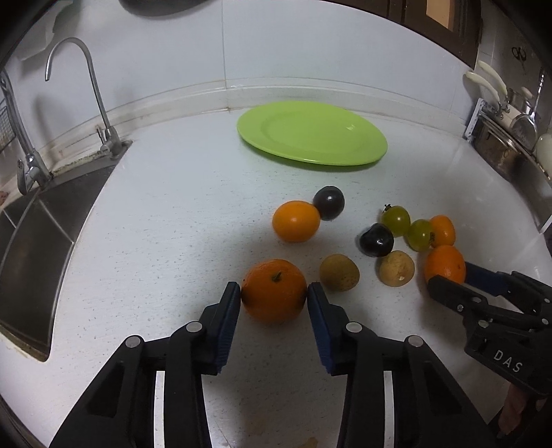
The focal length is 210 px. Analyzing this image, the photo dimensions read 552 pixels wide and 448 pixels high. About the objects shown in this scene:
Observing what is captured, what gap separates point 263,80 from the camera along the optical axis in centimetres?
32.8

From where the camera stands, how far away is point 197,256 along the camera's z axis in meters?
0.158

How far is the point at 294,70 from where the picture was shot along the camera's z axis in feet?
1.042

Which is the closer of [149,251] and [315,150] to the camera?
[149,251]

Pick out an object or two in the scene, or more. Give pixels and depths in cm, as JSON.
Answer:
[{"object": "stemmed orange", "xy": [274, 291], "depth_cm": 10.8}, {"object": "white table", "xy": [173, 224], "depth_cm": 17.8}]

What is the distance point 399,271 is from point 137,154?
1.185 ft

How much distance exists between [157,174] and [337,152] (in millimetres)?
228

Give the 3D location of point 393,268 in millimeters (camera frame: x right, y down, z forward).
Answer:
(84, 24, 130)

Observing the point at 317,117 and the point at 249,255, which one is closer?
the point at 249,255

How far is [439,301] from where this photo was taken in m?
0.113

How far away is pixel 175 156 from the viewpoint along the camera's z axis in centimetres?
25.0

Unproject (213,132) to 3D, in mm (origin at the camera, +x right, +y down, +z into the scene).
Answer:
(-94, -158, 292)

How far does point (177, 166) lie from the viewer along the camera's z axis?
0.235 meters

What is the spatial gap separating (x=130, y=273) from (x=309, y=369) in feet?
0.504

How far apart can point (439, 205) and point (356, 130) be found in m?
0.171

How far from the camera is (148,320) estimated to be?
12.3cm

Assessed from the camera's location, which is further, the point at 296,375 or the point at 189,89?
the point at 189,89

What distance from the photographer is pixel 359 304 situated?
0.136 metres
